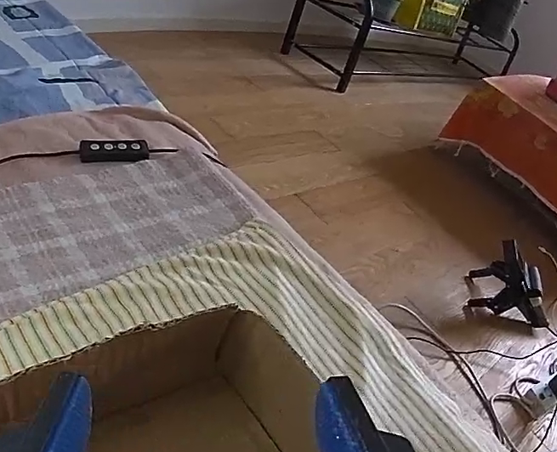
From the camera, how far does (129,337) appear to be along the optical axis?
0.841ft

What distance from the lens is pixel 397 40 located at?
7.873 ft

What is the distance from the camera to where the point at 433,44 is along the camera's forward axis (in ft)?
8.716

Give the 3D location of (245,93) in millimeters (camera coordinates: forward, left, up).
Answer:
(1531, 92, 397)

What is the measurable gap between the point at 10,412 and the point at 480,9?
2462 millimetres

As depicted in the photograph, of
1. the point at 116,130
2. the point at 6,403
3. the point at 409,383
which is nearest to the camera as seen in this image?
the point at 6,403

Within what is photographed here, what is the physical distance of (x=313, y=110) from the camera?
1.575m

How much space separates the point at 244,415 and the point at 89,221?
0.683ft

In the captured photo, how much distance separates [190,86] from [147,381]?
50.70 inches

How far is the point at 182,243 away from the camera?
1.390 feet

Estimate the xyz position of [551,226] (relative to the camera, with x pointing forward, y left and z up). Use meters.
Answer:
(1.531, -0.886, 0.009)

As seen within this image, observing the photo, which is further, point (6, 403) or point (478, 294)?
point (478, 294)

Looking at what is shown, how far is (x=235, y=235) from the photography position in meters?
0.441

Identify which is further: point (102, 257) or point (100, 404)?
point (102, 257)

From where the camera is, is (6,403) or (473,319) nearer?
(6,403)

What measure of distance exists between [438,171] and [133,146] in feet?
3.968

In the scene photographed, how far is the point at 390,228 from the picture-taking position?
1.186 meters

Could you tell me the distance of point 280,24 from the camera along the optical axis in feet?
6.906

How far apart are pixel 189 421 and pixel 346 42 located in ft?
7.101

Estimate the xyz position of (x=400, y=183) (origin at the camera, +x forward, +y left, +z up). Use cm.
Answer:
(138.5, -32.9, 11.6)

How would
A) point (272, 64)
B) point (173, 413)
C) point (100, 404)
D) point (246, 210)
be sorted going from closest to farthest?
point (100, 404)
point (173, 413)
point (246, 210)
point (272, 64)

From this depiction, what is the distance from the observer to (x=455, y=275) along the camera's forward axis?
112.3 centimetres

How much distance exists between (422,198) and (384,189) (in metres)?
0.120
